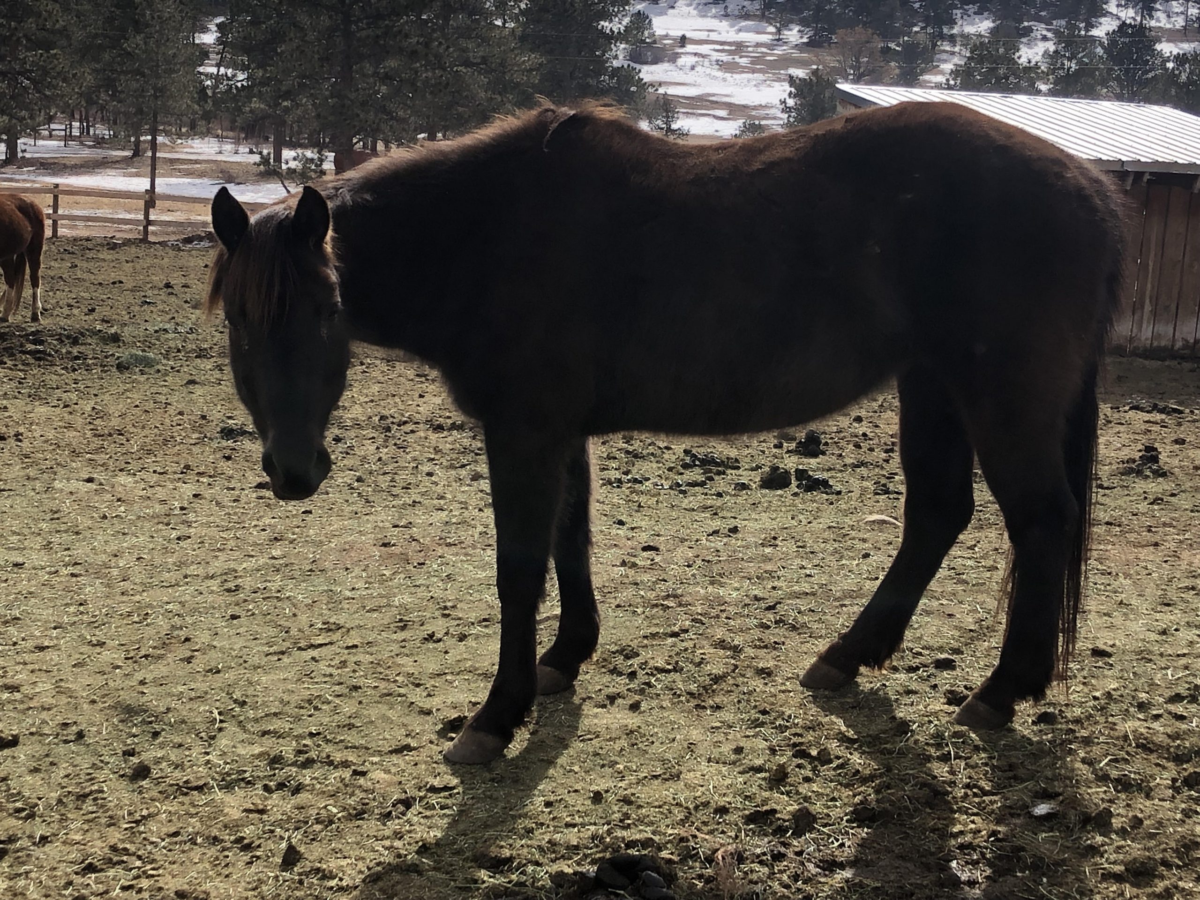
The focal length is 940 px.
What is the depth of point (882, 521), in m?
5.934
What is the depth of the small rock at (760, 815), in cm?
304.1
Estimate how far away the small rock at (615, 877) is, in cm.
268.0
